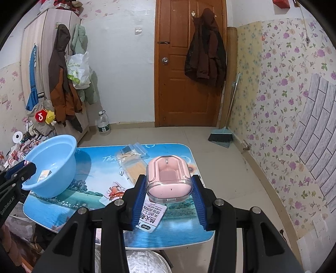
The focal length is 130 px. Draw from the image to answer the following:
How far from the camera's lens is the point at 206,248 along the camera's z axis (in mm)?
569

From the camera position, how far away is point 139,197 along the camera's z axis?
0.268 ft

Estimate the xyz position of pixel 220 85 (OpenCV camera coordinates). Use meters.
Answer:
(0.655, -0.736, 1.393)

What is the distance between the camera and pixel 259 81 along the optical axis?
0.92 meters

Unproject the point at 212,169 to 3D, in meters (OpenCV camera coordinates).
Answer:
(0.429, 0.237, 1.166)

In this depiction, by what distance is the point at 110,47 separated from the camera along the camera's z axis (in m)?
1.11

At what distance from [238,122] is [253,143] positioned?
0.36m

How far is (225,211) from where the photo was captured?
0.200ft

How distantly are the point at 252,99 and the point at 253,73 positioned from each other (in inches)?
11.59

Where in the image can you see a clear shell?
(169, 178)

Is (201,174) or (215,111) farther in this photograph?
(215,111)

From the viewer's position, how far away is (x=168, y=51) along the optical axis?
1.24 m

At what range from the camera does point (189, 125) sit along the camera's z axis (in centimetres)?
183.2

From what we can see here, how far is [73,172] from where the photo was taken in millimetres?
306

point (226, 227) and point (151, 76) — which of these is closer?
point (226, 227)

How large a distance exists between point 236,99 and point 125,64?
1.44 m

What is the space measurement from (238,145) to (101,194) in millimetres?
1510

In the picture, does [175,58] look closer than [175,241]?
No
